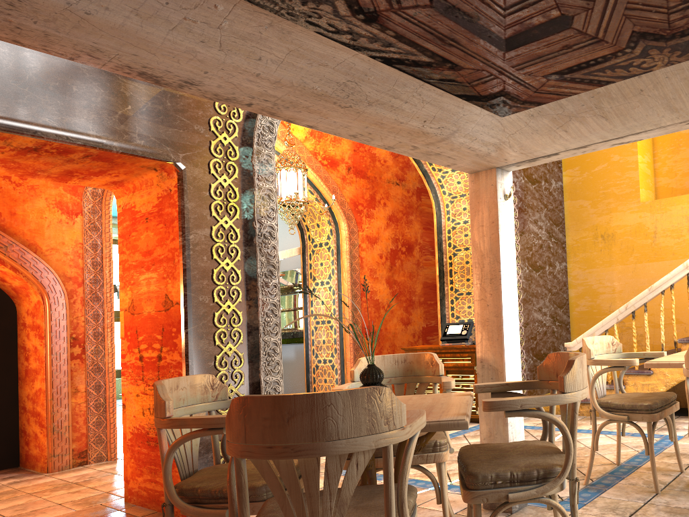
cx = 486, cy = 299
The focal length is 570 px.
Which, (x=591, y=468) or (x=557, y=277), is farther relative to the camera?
(x=557, y=277)

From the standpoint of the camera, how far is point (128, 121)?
162 inches

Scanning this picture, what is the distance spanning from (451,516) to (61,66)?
4051 millimetres

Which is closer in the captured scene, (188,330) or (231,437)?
(231,437)

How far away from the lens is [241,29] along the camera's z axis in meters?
2.15

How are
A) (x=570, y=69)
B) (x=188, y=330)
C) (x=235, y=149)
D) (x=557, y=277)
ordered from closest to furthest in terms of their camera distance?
(x=570, y=69)
(x=188, y=330)
(x=235, y=149)
(x=557, y=277)

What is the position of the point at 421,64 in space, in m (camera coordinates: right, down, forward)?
(-0.30, -1.07, 2.61)

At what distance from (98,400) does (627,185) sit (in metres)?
7.69

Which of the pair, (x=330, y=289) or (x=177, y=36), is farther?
(x=330, y=289)

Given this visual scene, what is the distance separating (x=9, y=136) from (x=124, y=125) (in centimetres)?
67

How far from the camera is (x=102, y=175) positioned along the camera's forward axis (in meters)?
4.57

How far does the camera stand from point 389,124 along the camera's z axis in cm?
310

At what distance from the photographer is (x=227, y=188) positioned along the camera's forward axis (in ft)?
15.5

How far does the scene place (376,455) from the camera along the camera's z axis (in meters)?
3.45

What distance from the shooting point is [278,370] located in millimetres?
4895

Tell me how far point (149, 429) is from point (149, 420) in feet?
0.23

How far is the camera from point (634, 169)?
8.95m

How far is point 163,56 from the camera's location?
2193mm

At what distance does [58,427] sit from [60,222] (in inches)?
90.3

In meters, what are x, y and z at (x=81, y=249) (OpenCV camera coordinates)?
(-4.66, -0.58, 6.63)

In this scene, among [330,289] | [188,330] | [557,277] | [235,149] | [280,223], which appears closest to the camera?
[188,330]

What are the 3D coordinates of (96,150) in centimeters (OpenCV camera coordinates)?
(-270, -103, 398)

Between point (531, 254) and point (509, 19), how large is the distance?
6.45 meters
